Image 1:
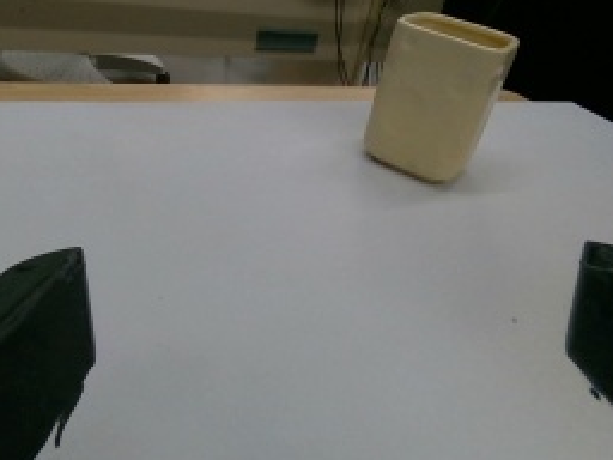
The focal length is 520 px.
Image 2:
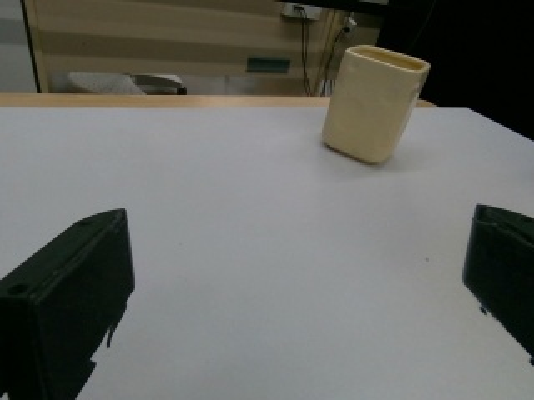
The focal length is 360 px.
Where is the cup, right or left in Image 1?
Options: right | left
right
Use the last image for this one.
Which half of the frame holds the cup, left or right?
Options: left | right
right
